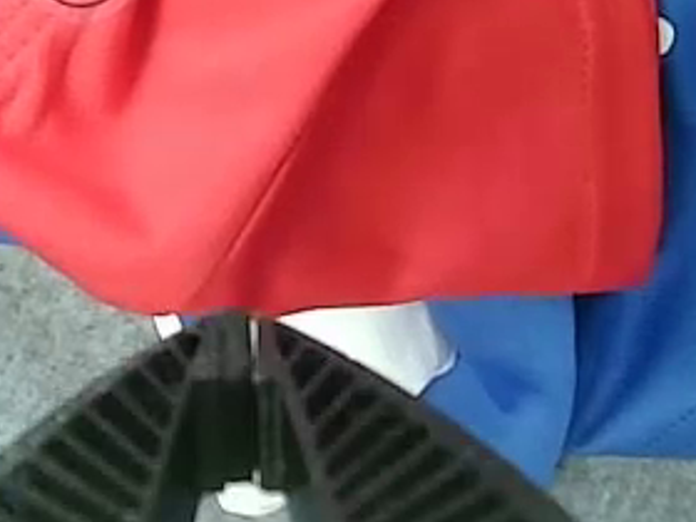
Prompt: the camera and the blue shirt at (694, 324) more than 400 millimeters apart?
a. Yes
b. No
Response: b

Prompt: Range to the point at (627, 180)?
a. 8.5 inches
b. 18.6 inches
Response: a

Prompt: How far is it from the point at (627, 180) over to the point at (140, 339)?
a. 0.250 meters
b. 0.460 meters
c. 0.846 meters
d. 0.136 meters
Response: d

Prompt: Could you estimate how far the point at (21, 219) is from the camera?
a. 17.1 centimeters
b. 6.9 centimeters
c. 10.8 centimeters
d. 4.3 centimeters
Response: a

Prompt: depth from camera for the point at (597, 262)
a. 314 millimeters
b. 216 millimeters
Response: b

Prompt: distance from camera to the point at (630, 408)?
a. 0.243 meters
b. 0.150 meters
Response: a

